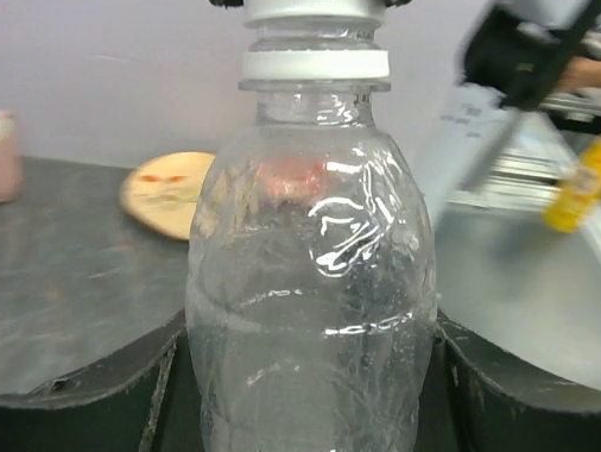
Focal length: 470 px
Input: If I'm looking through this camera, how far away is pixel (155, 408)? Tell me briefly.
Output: From the lens, pixel (155, 408) is about 79 millimeters away.
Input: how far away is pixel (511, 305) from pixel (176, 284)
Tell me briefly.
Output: Going straight from pixel (176, 284) to pixel (511, 305) covers 500 millimeters.
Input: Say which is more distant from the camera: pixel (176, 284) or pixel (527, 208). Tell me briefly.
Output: For pixel (176, 284) versus pixel (527, 208), the deeper object is pixel (527, 208).
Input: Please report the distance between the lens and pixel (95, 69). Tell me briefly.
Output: Pixel (95, 69) appears at a camera distance of 731 millimeters.
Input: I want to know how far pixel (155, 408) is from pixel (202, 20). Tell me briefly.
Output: Measured in 3D, the distance from pixel (155, 408) to pixel (202, 20) is 698 millimeters.
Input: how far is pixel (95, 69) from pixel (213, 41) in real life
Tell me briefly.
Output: As the crow flies, pixel (213, 41) to pixel (95, 69) is 191 millimeters.
